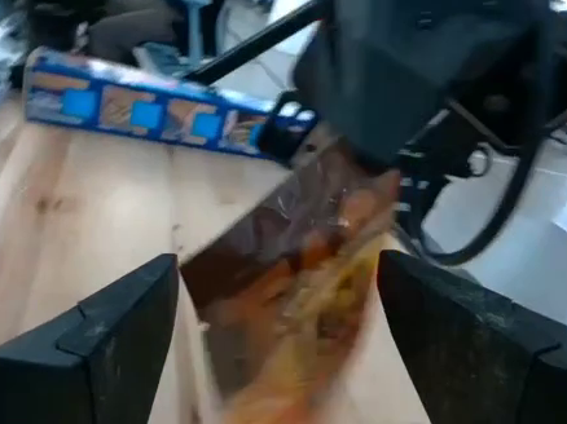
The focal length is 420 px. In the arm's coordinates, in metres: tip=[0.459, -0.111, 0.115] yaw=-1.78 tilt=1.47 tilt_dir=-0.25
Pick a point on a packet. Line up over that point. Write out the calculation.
Packet: pixel (312, 269)
Where the gripper would land: (260, 305)
Error right in the image ≈ 0.011 m
Error up in the image ≈ 0.004 m
Image right, in the arm's axes = (cos(yaw), sin(yaw)) = (cos(-1.78), sin(-1.78)) = (-0.208, -0.978)
Image up, in the arm's axes = (-sin(yaw), cos(yaw)) = (0.978, -0.208)
Move = error right × image right + error up × image up = 0.011 × (-0.208, -0.978) + 0.004 × (0.978, -0.208) = (0.002, -0.012) m
Goal = tip + move = (0.459, -0.111) + (0.002, -0.012) = (0.461, -0.123) m
Distance to move = √(0.002² + (-0.012)²) = 0.012 m
Lined up before moving (within 0.02 m)? 0.012 < 0.02, so yes
